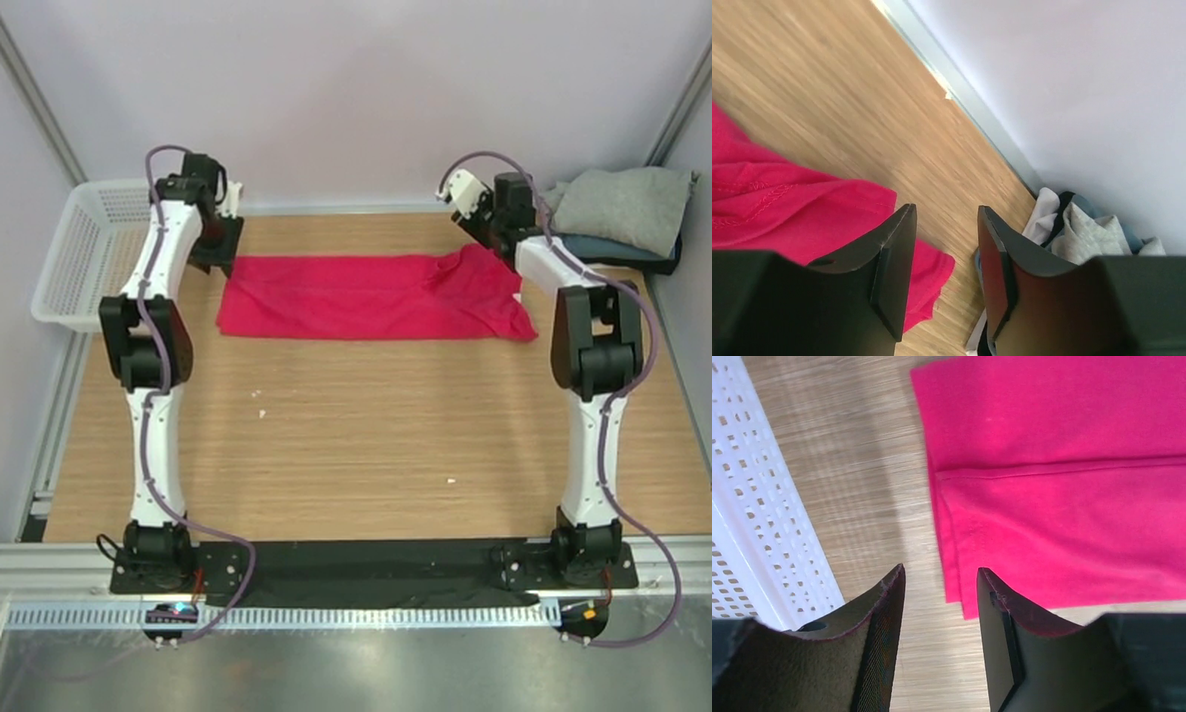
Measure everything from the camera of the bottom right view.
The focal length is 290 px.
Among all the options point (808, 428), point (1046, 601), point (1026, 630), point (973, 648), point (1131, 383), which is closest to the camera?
point (1026, 630)

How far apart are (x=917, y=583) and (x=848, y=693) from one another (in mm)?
185

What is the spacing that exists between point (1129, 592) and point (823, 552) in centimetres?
25.3

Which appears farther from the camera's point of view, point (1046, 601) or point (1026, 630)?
point (1046, 601)

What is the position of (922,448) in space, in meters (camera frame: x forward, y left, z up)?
(0.195, 0.019, 0.059)

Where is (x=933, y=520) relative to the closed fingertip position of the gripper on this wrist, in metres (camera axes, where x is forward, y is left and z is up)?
(0.070, 0.009, 0.030)

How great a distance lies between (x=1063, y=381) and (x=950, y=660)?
0.26m

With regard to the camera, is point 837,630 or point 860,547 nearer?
point 837,630

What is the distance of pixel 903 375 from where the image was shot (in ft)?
0.57

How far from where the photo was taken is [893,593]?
0.11m

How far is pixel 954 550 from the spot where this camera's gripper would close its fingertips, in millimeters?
81

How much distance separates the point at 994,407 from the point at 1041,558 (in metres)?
0.12

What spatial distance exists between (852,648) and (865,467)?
0.16 metres

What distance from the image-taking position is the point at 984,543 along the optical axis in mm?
226

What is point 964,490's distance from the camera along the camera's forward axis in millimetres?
206

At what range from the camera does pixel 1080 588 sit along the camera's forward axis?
239 millimetres

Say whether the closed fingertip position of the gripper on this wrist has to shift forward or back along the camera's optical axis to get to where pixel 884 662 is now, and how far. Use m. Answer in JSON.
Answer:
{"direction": "back", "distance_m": 0.056}

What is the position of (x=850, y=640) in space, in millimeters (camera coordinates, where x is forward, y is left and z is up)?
(60, 21, -22)

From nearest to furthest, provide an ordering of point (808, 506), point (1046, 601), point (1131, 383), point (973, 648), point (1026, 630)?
1. point (1026, 630)
2. point (1131, 383)
3. point (808, 506)
4. point (1046, 601)
5. point (973, 648)

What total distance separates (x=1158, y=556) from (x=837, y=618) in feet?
0.78

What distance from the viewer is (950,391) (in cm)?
17.7

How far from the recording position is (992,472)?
0.20 meters

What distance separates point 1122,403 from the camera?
0.572 feet

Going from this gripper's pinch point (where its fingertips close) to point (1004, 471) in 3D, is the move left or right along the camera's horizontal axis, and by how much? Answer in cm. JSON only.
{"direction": "right", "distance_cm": 4.1}

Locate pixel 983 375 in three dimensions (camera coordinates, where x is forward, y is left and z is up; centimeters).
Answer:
(17.2, -2.1, 9.5)

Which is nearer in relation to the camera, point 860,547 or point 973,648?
point 860,547

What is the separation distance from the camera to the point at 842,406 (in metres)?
0.18
